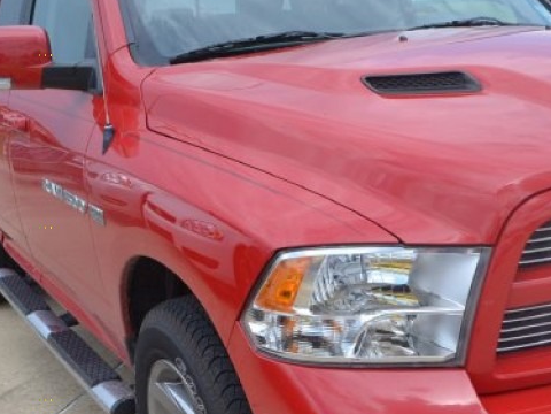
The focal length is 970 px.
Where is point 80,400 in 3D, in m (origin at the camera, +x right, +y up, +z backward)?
(-0.80, -0.80, -4.10)

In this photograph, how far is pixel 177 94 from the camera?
272 cm

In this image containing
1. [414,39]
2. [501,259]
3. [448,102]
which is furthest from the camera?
[414,39]

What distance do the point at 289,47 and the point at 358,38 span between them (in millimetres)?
224

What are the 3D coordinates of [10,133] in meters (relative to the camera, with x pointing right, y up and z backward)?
(-1.01, 0.28, -3.91)

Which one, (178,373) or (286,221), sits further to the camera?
(178,373)

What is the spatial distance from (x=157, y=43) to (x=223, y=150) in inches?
30.7

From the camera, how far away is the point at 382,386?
6.15ft

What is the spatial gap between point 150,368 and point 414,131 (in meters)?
1.05

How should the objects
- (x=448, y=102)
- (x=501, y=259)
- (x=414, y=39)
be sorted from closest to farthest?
(x=501, y=259), (x=448, y=102), (x=414, y=39)

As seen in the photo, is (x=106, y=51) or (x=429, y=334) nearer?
(x=429, y=334)

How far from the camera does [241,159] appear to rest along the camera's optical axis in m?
2.35

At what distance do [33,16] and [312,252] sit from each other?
267 cm

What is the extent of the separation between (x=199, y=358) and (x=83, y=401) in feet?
6.39

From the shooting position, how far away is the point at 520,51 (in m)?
2.64

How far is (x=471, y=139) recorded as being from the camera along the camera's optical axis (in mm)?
2043

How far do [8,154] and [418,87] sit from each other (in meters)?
2.12

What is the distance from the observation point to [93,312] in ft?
11.0

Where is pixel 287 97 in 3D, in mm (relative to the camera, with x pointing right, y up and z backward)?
(32, 272, -2454)

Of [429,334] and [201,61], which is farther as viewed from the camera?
[201,61]

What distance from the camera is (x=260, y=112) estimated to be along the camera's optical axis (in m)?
2.42

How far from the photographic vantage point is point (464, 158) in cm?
198

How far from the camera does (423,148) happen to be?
2.02 meters
